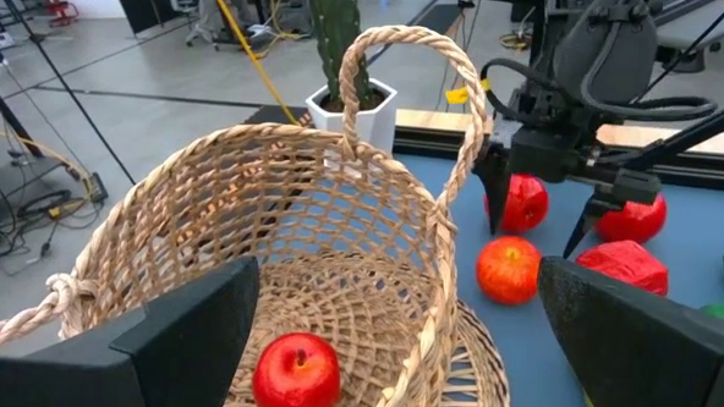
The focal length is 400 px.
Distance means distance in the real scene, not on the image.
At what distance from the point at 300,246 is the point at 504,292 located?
25.4cm

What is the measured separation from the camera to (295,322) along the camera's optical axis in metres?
0.447

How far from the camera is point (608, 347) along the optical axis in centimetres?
8.1

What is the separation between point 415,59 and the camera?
362.7 cm

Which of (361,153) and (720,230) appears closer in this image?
(361,153)

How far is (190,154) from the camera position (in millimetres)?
335

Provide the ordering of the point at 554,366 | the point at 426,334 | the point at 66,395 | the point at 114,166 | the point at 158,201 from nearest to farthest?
the point at 66,395 < the point at 426,334 < the point at 158,201 < the point at 554,366 < the point at 114,166

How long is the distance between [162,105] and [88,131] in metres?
0.581

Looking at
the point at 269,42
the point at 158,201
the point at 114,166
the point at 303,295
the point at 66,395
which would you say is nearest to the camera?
the point at 66,395

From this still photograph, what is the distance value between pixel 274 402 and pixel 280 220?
0.226 metres

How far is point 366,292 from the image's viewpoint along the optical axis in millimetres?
477

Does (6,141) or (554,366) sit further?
(6,141)

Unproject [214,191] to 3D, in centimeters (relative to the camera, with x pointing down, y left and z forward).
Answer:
(-1.2, 14.1, 37.9)

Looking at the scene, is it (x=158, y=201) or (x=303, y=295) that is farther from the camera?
(x=303, y=295)

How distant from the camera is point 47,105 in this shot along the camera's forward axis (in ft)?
11.729

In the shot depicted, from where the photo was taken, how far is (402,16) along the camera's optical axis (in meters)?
4.508

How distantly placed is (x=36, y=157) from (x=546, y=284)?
10.455 feet

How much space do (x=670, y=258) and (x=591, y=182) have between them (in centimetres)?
22.3

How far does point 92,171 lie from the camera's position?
2565 mm

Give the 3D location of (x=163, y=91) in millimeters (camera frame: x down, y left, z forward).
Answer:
(-1017, 1798, 3577)

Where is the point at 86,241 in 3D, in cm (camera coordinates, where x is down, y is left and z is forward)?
(19.5, 141.9, 201.5)

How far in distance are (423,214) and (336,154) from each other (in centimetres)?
9.9

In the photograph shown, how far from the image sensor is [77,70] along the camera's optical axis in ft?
14.259
